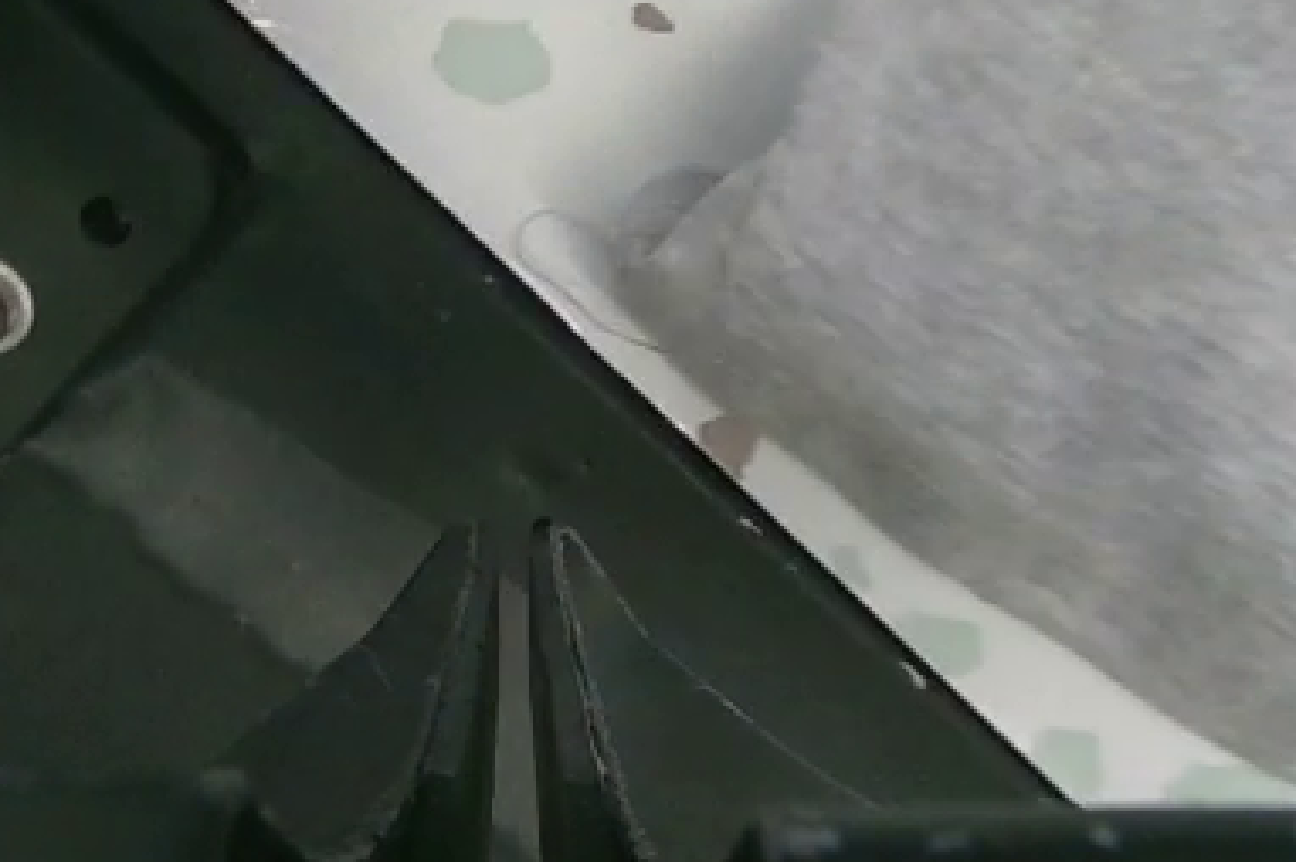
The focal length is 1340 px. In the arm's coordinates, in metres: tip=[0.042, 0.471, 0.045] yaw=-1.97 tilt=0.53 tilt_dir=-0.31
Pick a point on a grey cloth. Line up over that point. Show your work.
Grey cloth: at (1148, 259)
Spot straight below the gripper: (525, 444)
Error right in the picture ~ 0.080 m
Error up in the picture ~ 0.026 m
Picture right, in the arm's axes = (cos(yaw), sin(yaw)) = (cos(-1.97), sin(-1.97)) = (-0.389, -0.921)
Picture up, in the arm's axes = (-sin(yaw), cos(yaw)) = (0.921, -0.389)
Move = error right * picture right + error up * picture up = 0.080 * (-0.389, -0.921) + 0.026 * (0.921, -0.389) = (-0.007, -0.084) m
Goal = tip + move = (0.042, 0.471) + (-0.007, -0.084) = (0.035, 0.387) m
Distance to move = sqrt((-0.007)**2 + (-0.084)**2) = 0.084 m
Already lined up (within 0.02 m)? 0.084 >= 0.02, so no
